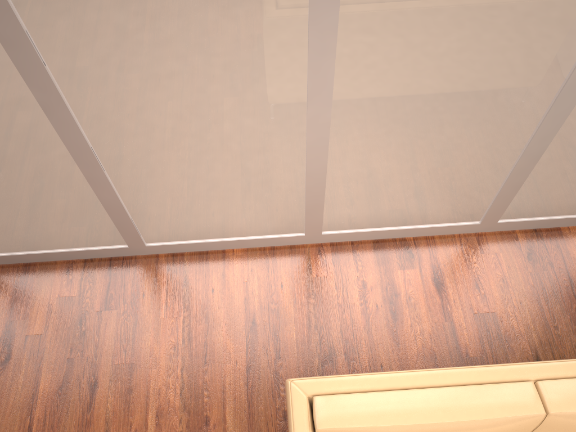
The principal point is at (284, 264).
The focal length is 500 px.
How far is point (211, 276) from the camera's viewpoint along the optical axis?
2.91m

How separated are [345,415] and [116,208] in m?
1.55

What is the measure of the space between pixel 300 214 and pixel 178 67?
1.10m

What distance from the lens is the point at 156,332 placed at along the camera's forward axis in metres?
2.76

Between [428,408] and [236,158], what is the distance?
1317mm

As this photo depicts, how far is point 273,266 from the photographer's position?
2925 millimetres

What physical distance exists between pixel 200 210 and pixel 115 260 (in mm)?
739

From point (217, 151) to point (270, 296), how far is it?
38.1 inches

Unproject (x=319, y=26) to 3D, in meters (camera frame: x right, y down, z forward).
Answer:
(0.12, -0.79, 1.66)

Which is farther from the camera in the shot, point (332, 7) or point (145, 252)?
point (145, 252)

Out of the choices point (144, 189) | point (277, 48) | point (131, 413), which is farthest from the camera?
point (131, 413)

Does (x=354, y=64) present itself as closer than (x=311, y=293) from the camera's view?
Yes

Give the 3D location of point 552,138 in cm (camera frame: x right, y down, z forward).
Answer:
(121, -57, 224)

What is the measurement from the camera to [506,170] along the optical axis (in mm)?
2446

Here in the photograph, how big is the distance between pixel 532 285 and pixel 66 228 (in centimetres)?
261

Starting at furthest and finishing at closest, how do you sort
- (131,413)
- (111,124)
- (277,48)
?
(131,413) → (111,124) → (277,48)

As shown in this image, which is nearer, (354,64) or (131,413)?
(354,64)

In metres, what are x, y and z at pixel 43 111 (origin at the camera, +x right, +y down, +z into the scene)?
(-0.93, -0.59, 1.91)

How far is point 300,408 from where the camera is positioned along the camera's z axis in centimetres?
177

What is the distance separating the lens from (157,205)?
2.52 metres

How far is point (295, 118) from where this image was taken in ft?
6.69

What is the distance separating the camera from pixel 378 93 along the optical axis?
6.38ft

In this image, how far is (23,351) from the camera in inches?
107
